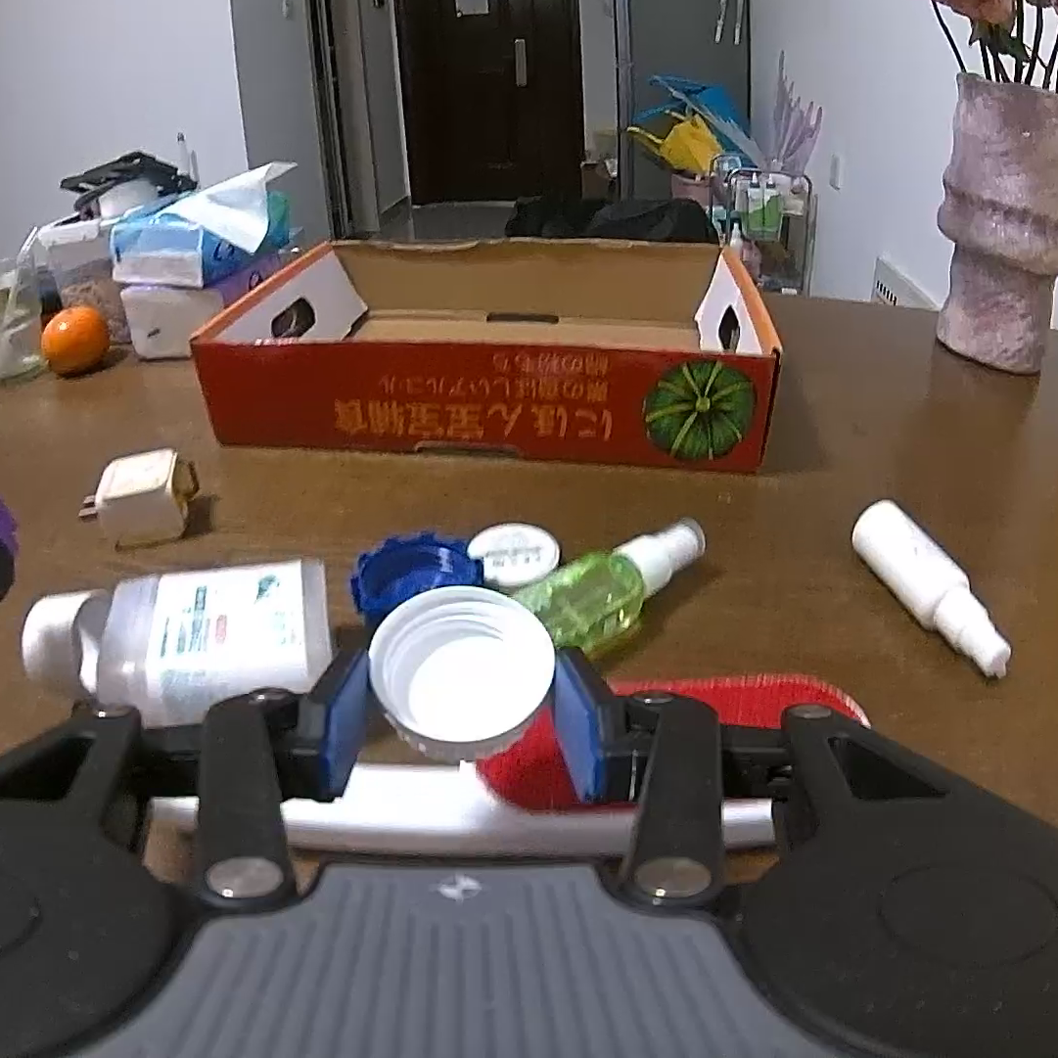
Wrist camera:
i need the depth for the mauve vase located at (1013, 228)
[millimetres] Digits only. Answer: 414
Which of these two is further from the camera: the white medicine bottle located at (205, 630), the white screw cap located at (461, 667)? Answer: white medicine bottle
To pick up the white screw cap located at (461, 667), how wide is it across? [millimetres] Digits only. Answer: 36
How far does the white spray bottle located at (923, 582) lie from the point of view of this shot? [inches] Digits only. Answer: 10.2
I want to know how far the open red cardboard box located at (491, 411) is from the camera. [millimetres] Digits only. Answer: 385
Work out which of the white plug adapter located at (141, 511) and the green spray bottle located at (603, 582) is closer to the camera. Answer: green spray bottle
